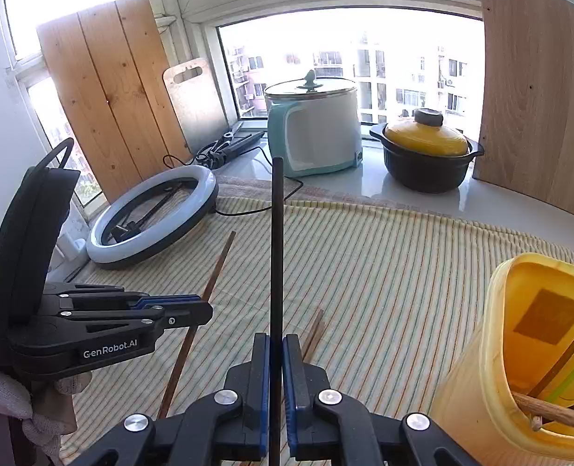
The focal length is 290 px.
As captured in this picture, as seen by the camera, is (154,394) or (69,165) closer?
(154,394)

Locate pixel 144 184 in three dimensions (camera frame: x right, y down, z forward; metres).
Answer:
(-0.288, -0.107, 0.532)

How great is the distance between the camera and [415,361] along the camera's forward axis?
228mm

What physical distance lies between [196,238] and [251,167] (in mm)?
225

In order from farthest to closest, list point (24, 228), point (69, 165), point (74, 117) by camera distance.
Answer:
point (69, 165) → point (74, 117) → point (24, 228)

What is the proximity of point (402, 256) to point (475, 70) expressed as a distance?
0.45 m

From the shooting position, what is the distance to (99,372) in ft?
0.82

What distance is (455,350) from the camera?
0.747 feet

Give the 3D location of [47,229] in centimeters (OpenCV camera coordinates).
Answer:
(-11.3, -0.6, 10.2)

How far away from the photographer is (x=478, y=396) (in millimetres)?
101

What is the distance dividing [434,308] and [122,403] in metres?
0.34

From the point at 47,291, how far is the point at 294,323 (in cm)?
22.7

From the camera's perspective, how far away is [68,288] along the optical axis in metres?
0.17

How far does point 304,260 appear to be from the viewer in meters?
0.35

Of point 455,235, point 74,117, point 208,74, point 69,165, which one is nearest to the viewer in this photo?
point 455,235

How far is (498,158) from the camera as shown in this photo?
415 millimetres

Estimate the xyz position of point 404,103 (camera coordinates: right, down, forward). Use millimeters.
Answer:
(261, -292, 554)

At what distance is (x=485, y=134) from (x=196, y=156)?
608 millimetres

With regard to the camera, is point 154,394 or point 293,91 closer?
point 154,394

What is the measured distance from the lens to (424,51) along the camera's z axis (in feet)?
1.49

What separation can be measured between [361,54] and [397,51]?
81mm

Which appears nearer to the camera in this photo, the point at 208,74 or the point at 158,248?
the point at 158,248

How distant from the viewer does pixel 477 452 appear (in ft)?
0.35
